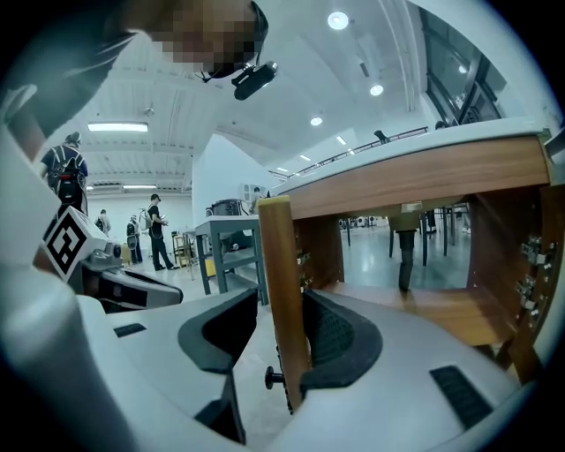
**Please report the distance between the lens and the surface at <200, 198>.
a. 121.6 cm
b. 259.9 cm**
b. 259.9 cm

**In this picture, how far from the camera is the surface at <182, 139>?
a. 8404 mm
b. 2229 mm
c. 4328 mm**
b. 2229 mm

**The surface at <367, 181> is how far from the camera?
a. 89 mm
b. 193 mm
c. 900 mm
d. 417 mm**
b. 193 mm

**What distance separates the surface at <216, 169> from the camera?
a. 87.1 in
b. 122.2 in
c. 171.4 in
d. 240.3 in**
b. 122.2 in

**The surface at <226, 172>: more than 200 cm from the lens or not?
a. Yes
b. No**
a. Yes

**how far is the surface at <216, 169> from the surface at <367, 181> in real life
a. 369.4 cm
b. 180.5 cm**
a. 369.4 cm

